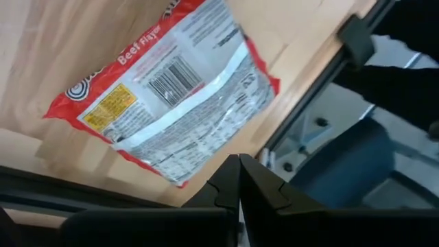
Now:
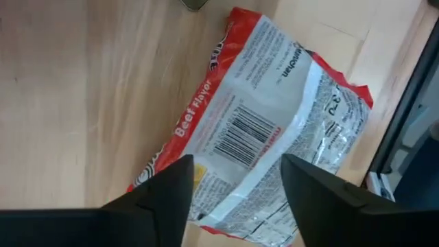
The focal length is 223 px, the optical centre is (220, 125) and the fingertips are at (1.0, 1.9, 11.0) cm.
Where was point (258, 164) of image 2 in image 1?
[179, 106]
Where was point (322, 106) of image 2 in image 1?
[239, 78]
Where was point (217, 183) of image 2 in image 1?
[142, 113]
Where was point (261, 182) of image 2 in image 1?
[178, 122]
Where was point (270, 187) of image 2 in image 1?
[183, 127]
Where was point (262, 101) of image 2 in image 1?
[197, 58]
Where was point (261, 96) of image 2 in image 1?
[198, 54]
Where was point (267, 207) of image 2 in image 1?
[178, 143]
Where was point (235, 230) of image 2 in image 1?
[147, 157]
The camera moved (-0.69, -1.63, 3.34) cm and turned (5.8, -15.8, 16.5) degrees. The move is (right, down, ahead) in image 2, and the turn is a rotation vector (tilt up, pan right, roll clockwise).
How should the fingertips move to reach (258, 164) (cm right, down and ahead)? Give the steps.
Match in image 1: (179, 106)
Lens distortion: small
Without the rotation = (179, 106) rotated by (-5.8, 15.8, -16.5) degrees = (240, 132)
Shift in y = 132 - 164 = -32 px
Pixels from centre = 132 - 125 = 7 px
Depth = (focal length · move down - pixels from centre · move ahead) / shift = (223 · (-1.63) - 7 · 3.34) / (-32) = (-363.49 - 23.38) / (-32) = -386.87 / (-32) = 12.1 cm
Right of the camera = (x - centre x) · depth / focal length = (258 - 220) · 12.1 / 223 = 2.1 cm
Down from the camera = (y - centre y) · depth / focal length = (164 - 125) · 12.1 / 223 = 2.1 cm
Offset = (right, down, depth) - fingertips = (2.1, 2.1, 12.1) - (1.0, 1.9, 11.0) = (1.1, 0.2, 1.1) cm
If I closed now, would that point be between the fingertips? maybe
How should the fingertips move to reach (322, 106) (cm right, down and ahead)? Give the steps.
Match in image 1: (239, 78)
Lens distortion: small
Without the rotation = (239, 78) rotated by (-5.8, 15.8, -16.5) degrees = (290, 86)
Shift in x = 290 - 322 = -32 px
Pixels from centre = 290 - 220 = 70 px
Depth = (focal length · move right - pixels from centre · move ahead) / shift = (223 · (-0.69) - 70 · 3.34) / (-32) = (-153.87 - 233.8) / (-32) = -387.67 / (-32) = 12.1 cm
Right of the camera = (x - centre x) · depth / focal length = (322 - 220) · 12.1 / 223 = 5.5 cm
Down from the camera = (y - centre y) · depth / focal length = (106 - 125) · 12.1 / 223 = -1.0 cm
Offset = (right, down, depth) - fingertips = (5.5, -1.0, 12.1) - (1.0, 1.9, 11.0) = (4.5, -2.9, 1.1) cm
If I closed now, would that point be between the fingertips? no
